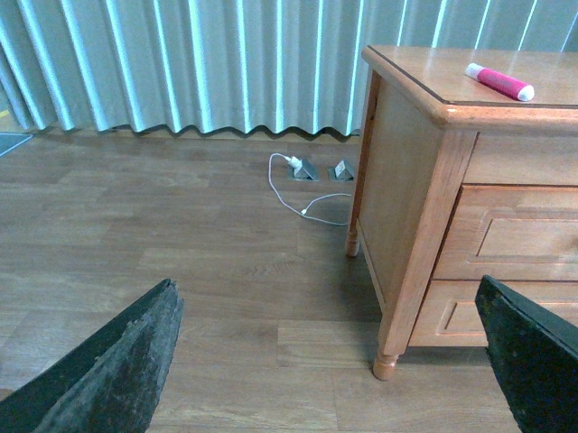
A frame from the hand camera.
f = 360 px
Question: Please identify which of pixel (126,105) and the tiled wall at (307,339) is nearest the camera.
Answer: Not found.

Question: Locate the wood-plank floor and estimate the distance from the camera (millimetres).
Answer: (181,234), 1060 millimeters

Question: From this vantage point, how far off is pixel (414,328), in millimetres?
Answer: 572 millimeters.

